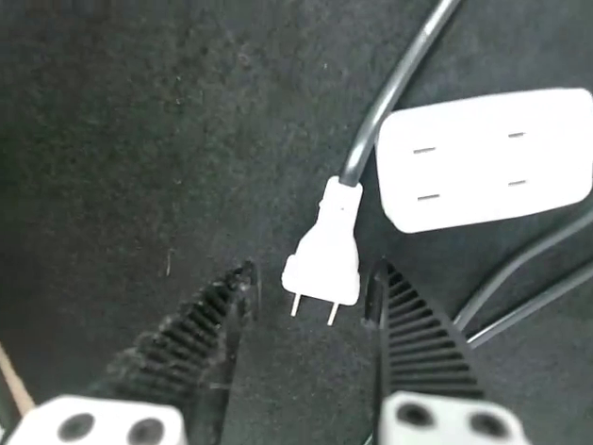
depth from camera for the white two-prong plug at <324, 256> -> Estimated at 4.9 inches.
What's the as-the-crow-flies distance from the white outlet block at <485, 157> to the white two-prong plug at <324, 256>? -> About 2.0 inches.
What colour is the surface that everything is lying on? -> Black or very dark grey
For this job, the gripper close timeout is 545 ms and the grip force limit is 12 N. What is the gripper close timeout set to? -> 545 ms
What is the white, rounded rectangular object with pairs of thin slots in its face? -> It is an electrical outlet block.
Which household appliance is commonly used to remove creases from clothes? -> An iron
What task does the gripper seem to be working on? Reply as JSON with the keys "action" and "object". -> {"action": "pick up", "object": "electrical plug"}
